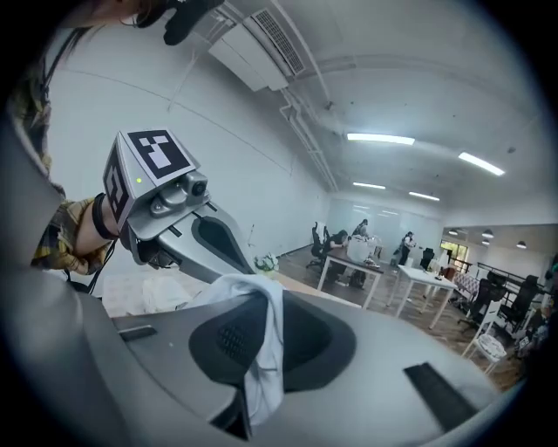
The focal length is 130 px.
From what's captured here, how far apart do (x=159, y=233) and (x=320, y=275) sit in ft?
10.003

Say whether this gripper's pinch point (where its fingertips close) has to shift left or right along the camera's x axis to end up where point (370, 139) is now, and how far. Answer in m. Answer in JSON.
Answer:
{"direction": "right", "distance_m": 1.591}

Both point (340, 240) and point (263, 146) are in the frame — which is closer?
point (263, 146)

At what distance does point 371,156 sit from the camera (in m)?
3.475

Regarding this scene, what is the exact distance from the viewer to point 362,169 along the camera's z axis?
180.67 inches

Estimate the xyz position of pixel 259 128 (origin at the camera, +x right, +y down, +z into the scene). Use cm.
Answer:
(-31.9, -153.2, 187.9)

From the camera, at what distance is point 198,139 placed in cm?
120.1

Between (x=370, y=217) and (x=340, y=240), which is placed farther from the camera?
(x=370, y=217)

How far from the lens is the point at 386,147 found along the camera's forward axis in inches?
107.40

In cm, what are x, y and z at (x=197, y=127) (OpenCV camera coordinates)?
(-91.3, -106.8, 114.3)

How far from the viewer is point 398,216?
414.5 centimetres

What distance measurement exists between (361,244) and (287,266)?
166.5 cm

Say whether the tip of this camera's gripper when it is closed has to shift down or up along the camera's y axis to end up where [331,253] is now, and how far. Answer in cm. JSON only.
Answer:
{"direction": "down", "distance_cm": 41.0}

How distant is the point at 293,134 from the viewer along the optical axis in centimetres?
266.5

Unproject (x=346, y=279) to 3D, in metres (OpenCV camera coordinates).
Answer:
(1.510, 1.286, 2.602)

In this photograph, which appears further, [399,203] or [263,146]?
[399,203]

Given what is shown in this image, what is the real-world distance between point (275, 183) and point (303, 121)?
4.077ft

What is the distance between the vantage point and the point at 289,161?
2794 mm

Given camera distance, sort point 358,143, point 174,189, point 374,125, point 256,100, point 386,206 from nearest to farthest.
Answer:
1. point 174,189
2. point 256,100
3. point 374,125
4. point 358,143
5. point 386,206

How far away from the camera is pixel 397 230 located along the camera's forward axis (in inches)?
164.12

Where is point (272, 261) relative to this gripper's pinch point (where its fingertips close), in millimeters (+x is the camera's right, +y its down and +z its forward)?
(-31, 179, 648)

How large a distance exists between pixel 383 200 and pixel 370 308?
4.624 metres

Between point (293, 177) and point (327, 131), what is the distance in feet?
5.425

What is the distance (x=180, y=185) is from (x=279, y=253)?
10.770 feet

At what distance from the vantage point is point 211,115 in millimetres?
1216

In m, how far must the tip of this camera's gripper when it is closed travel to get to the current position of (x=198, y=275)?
0.068

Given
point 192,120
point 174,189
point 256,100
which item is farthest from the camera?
point 256,100
